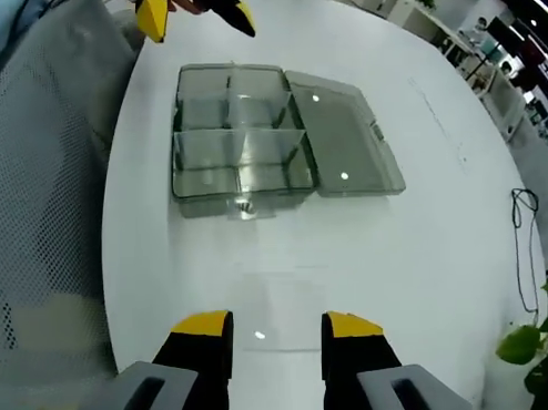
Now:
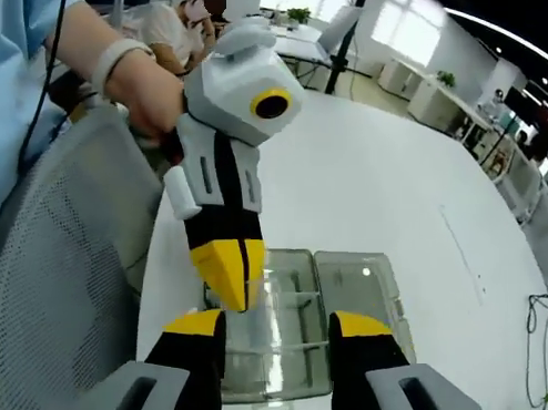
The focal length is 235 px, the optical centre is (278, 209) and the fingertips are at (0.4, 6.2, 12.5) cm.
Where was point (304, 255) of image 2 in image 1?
[275, 72]
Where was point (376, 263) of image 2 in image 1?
[350, 94]
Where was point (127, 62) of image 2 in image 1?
out of view
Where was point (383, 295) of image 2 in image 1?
[358, 122]
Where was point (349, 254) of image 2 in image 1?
[323, 79]
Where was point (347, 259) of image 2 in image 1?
[321, 85]
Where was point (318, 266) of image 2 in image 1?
[290, 82]
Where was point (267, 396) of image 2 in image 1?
[243, 203]
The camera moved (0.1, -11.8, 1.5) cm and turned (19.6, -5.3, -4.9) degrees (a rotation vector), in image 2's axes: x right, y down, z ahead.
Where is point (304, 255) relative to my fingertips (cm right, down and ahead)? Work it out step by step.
In image 1: (275, 72)
Lens distortion: too large to triangulate
Depth by eye ≈ 26.1 cm
Right of the camera = (x − centre x) × depth ÷ focal length = (304 − 278) × 26.1 ÷ 235 = 2.9 cm
Down from the camera = (y − centre y) × depth ÷ focal length = (255 − 209) × 26.1 ÷ 235 = 5.1 cm
From the fingertips = (right, down, depth) − fingertips = (2.9, 5.1, 26.1) − (0.4, 6.2, 12.5) = (2.5, -1.1, 13.6) cm
Between the fingers? no
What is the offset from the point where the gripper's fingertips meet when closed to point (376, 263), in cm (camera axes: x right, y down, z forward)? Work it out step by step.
In image 1: (350, 94)
Lens distortion: too large to triangulate
Depth by eye ≈ 29.2 cm
Right of the camera ≈ 13.3 cm
Down from the camera ≈ 7.3 cm
From the fingertips = (right, down, depth) − fingertips = (13.3, 7.3, 29.2) − (0.4, 6.2, 12.5) = (12.9, 1.1, 16.7) cm
Between the fingers? no
